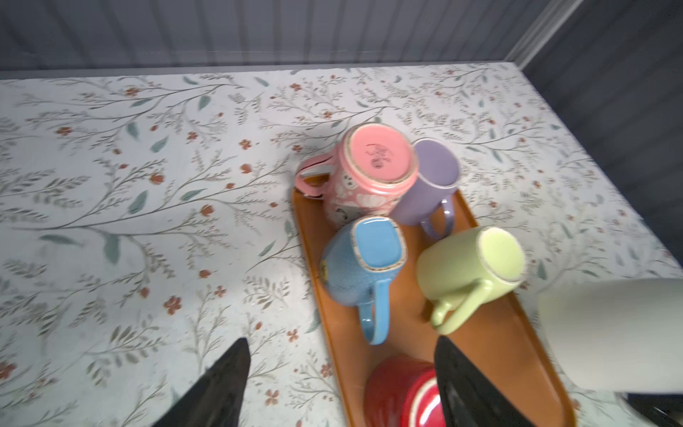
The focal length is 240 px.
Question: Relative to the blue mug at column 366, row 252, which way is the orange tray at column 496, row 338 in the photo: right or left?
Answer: right

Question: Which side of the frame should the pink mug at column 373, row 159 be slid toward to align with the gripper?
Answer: left

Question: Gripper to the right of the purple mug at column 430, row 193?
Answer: no

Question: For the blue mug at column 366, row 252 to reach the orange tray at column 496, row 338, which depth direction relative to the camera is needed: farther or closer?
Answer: farther

